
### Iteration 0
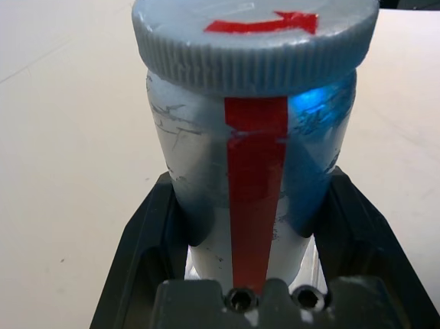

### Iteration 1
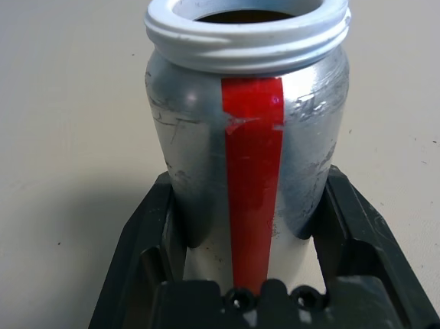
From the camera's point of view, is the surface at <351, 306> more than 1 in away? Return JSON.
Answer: {"estimate": true}
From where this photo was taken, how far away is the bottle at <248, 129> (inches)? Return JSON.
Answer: {"estimate_in": 2.4}
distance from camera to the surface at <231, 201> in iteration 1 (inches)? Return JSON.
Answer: {"estimate_in": 3.0}
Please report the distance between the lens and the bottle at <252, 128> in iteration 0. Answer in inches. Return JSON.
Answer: {"estimate_in": 2.4}
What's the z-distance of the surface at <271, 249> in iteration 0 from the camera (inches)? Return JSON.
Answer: {"estimate_in": 3.7}
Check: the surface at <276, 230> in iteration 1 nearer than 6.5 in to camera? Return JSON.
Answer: {"estimate": true}
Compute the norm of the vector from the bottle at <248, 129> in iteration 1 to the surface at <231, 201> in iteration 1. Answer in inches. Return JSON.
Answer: {"estimate_in": 0.9}
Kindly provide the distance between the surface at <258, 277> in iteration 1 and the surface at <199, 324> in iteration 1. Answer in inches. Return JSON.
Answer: {"estimate_in": 1.8}
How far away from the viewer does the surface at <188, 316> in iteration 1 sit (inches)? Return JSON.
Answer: {"estimate_in": 2.3}
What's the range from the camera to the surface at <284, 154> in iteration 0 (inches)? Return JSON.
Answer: {"estimate_in": 2.6}
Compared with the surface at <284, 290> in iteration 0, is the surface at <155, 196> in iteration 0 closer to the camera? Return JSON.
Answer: {"estimate": false}
